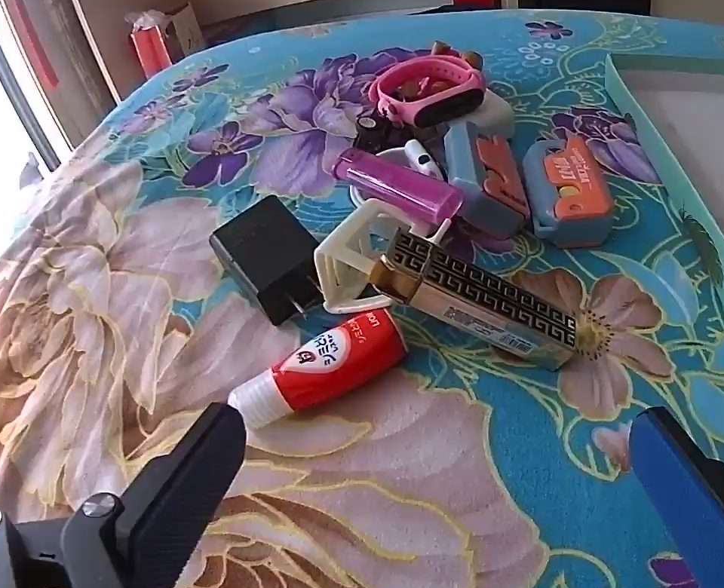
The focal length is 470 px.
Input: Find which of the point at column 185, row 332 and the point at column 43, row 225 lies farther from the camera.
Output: The point at column 43, row 225.
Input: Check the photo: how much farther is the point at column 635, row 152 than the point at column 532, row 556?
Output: 11.5 centimeters.
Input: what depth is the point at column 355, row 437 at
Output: 17.1 centimeters.
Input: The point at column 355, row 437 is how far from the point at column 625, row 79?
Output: 30.9 centimeters.
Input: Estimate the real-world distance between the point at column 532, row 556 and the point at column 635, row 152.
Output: 24.0 centimeters.
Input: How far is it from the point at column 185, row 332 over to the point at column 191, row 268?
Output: 4.5 centimeters.
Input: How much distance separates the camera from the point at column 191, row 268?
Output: 25.1 centimeters.
